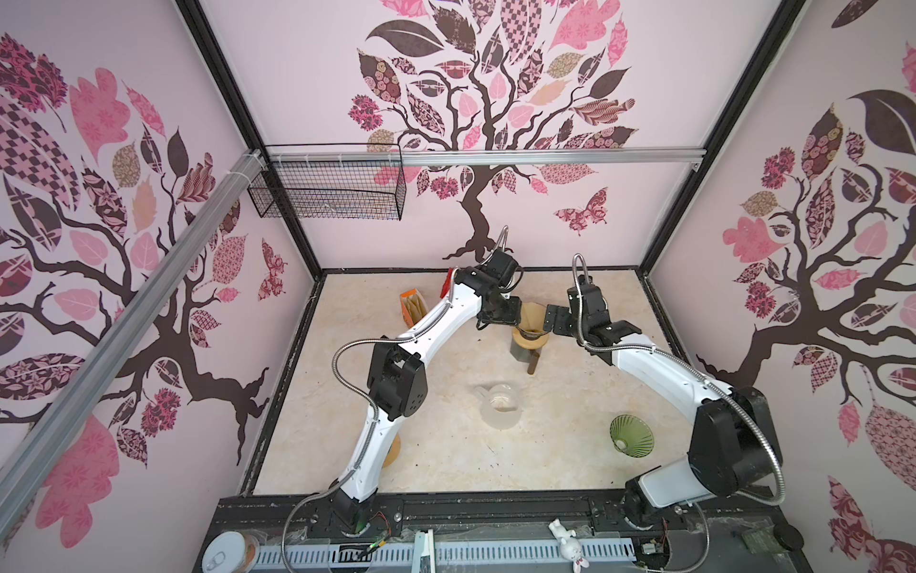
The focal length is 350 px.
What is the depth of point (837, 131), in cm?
63.3
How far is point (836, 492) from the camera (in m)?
0.650
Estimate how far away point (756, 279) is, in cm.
81.1
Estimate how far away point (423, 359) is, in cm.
57.1
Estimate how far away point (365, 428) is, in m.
0.617
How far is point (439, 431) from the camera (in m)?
0.877
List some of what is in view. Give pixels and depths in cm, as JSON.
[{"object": "green glass dripper", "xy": [630, 435], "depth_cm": 84.4}, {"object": "frosted white glass pitcher", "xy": [501, 407], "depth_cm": 91.6}, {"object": "black wire basket", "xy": [318, 182], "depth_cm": 96.5}]
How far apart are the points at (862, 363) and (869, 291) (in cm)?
12.7
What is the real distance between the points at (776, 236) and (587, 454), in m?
0.650
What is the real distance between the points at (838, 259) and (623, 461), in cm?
58.5
